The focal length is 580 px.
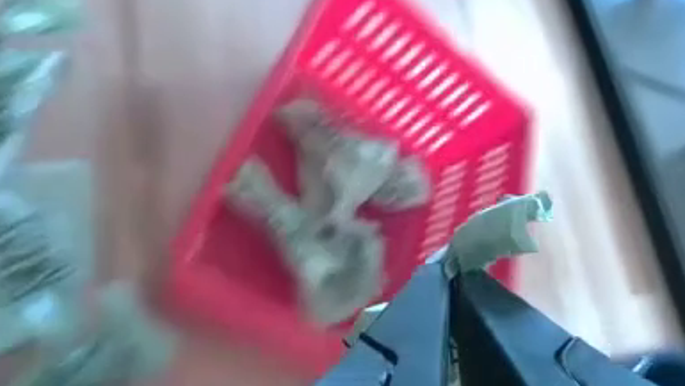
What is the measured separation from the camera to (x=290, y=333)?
154mm

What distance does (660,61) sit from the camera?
108.09 inches

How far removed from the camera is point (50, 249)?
0.178 meters

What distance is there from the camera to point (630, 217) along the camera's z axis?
390 mm

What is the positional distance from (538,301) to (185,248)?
215 millimetres

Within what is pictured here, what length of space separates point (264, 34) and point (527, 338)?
8.68 inches

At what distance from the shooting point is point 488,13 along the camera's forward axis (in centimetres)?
38.6

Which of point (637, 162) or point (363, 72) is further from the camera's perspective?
point (637, 162)

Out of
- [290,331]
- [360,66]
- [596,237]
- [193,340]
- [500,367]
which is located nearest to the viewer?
[500,367]

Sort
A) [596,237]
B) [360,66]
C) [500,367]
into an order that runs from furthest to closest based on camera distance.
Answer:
[596,237] > [360,66] > [500,367]

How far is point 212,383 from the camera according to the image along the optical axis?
0.636ft

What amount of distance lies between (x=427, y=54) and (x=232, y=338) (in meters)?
0.141

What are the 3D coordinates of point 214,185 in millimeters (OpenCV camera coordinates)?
(-34, -2, 159)

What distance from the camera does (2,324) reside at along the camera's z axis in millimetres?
162

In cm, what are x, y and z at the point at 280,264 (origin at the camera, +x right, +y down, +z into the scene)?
(-2.3, 2.7, 22.0)

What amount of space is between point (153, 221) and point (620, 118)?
355mm

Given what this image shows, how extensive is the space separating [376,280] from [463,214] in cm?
5.0

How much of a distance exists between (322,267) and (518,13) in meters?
0.284

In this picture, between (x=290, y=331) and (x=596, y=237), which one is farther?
(x=596, y=237)

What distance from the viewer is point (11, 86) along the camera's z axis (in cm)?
18.6

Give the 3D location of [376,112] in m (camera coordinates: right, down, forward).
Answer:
(0.017, -0.038, 0.275)

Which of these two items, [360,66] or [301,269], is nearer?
[301,269]

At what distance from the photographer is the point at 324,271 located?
21.7 cm
